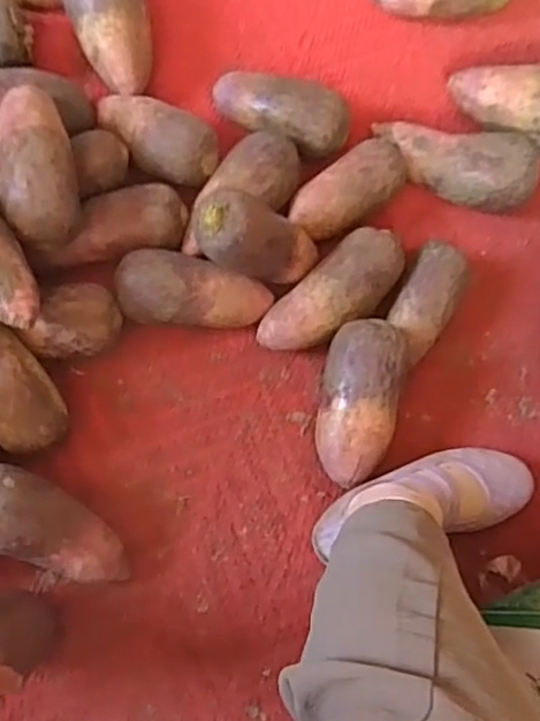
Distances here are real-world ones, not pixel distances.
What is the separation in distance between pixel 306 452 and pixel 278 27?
48.3 centimetres

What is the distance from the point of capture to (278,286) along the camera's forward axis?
768 mm

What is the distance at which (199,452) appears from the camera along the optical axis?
2.414ft

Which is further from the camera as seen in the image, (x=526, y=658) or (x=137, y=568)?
(x=137, y=568)

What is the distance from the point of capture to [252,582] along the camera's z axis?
71.0cm

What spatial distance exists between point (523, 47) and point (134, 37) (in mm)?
454

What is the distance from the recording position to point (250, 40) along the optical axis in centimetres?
87.4

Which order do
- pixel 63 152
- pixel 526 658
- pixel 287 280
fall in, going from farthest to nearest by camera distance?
1. pixel 287 280
2. pixel 63 152
3. pixel 526 658

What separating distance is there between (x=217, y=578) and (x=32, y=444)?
227 millimetres

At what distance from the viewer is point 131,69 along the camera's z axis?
2.621 feet

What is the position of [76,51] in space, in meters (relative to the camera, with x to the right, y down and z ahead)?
(-0.212, -0.326, 0.833)

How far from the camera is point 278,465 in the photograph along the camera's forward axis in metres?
0.75

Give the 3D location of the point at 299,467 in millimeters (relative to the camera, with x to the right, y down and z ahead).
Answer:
(31, 116, 752)

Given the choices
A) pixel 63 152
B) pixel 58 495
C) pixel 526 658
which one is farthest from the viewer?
pixel 63 152

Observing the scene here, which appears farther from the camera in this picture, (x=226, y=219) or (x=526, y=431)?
(x=526, y=431)

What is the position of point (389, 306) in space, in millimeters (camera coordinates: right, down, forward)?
(124, -51, 779)

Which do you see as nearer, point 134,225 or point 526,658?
point 526,658

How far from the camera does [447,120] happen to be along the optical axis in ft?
2.92

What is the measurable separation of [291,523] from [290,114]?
0.42 m

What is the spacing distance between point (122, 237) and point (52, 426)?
207mm

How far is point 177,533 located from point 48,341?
0.23m

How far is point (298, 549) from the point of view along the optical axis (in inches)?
28.54

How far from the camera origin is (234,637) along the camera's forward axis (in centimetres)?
69.1
